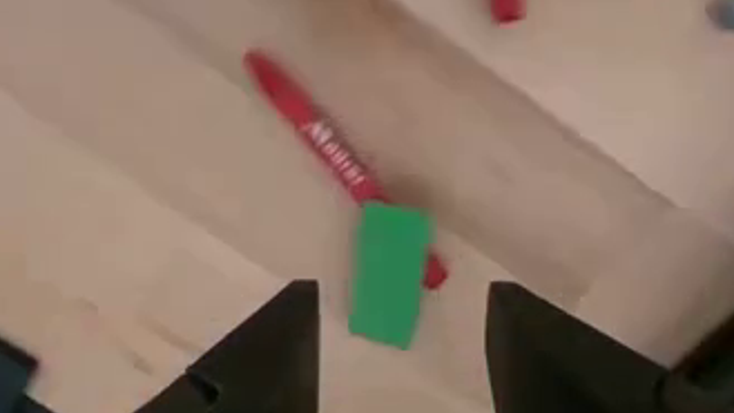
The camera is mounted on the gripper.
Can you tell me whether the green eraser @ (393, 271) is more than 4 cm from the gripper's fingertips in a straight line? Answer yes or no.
Yes
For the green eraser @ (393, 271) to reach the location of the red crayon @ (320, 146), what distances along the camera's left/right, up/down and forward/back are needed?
Left by 2.1 cm, then up by 3.6 cm, then back by 0.6 cm
